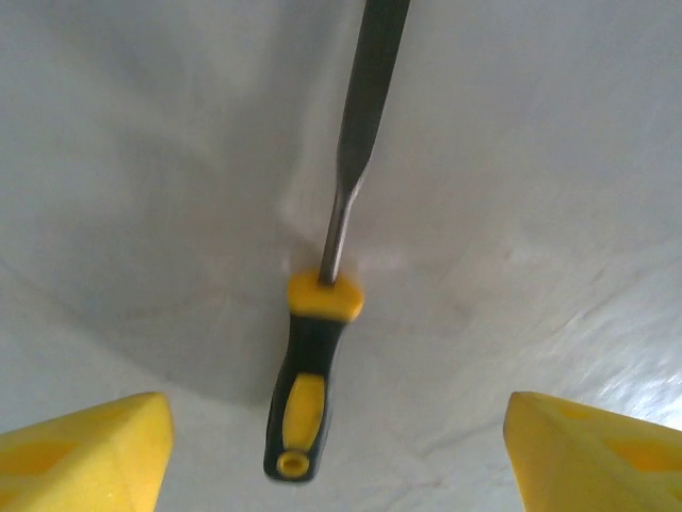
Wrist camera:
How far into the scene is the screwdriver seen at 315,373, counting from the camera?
approx. 97 millimetres
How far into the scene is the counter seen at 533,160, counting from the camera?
approx. 86 millimetres
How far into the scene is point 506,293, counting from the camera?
approx. 102 millimetres
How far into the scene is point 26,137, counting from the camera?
approx. 80 millimetres
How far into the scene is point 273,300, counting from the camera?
approx. 100 millimetres
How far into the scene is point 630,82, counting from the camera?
approx. 79 millimetres
